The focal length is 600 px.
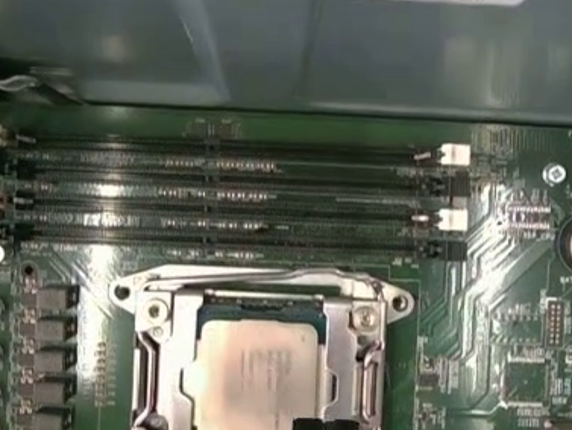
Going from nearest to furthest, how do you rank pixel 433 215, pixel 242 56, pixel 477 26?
1. pixel 477 26
2. pixel 242 56
3. pixel 433 215

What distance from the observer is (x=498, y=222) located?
0.678ft

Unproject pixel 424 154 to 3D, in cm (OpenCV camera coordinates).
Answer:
(4.6, -2.0, 20.1)

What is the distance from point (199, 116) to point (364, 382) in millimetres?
104

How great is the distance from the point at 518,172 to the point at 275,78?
0.315ft

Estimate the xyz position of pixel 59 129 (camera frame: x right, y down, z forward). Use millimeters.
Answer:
(-76, -28, 201)

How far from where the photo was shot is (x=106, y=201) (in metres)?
0.201

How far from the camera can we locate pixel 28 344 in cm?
20.1

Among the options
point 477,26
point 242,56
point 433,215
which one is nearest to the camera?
point 477,26

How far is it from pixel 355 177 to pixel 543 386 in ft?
0.320

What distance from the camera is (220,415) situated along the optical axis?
7.71 inches

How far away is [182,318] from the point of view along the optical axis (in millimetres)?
196

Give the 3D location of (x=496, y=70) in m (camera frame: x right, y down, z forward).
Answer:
(0.052, -0.036, 0.149)

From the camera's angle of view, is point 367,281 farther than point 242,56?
Yes

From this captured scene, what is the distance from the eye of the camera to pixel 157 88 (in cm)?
19.3

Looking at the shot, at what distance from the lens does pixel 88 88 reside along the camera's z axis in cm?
19.8

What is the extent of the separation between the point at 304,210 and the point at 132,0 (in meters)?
0.102

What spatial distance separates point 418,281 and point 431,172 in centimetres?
3.8

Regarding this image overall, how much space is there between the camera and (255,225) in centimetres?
20.3

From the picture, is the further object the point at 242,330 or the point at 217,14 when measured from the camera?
the point at 242,330

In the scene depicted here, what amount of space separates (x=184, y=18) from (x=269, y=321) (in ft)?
0.346

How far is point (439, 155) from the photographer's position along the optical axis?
19.2 centimetres

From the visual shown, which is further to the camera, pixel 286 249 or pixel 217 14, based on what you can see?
pixel 286 249
